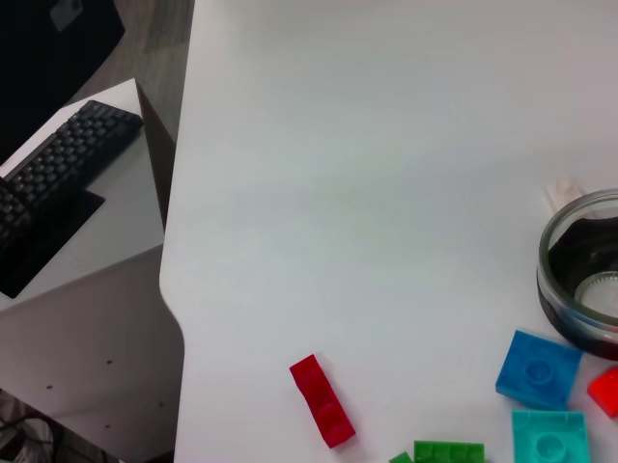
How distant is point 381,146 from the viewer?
41.0 centimetres

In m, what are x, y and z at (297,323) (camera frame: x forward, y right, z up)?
(0.344, -0.010, -0.052)

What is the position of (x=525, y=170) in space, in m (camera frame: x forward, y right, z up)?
(0.362, 0.130, 0.040)

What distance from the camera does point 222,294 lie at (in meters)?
0.37

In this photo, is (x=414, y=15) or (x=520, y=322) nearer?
(x=520, y=322)

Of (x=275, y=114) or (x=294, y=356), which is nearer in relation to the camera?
(x=294, y=356)

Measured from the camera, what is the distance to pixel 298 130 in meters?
0.45

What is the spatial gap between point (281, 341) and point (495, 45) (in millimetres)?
272

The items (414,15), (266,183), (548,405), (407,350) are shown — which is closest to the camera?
(548,405)

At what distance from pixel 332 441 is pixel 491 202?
170 millimetres

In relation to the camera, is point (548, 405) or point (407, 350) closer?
point (548, 405)

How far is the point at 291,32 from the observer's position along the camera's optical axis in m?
0.53

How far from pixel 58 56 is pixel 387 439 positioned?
0.67 meters

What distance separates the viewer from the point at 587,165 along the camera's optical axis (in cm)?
35.2

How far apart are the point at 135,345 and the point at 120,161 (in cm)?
25.8

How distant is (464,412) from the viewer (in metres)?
0.29

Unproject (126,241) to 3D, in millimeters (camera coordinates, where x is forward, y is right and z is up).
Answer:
(722, -232, -8)

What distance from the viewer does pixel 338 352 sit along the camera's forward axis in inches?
12.81

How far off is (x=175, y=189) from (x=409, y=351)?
22.6 cm

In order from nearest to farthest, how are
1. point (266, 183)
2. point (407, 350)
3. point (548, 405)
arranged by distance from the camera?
point (548, 405), point (407, 350), point (266, 183)

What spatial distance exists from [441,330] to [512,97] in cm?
18.1

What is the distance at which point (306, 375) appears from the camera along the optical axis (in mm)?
314

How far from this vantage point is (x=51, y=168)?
80.8cm
